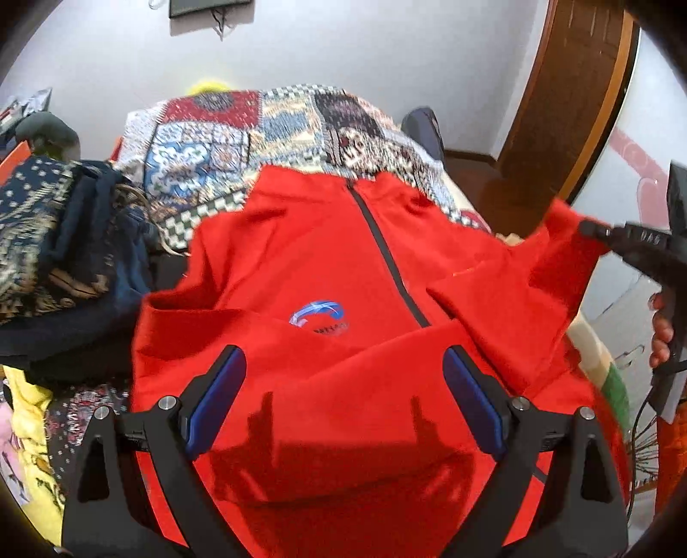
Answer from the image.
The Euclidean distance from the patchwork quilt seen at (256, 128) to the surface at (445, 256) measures 0.48 meters.
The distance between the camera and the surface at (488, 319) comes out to 0.23 meters.
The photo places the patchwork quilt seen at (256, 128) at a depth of 0.49 meters.
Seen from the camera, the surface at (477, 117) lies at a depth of 1.43 meters.
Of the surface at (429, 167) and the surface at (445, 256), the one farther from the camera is the surface at (429, 167).
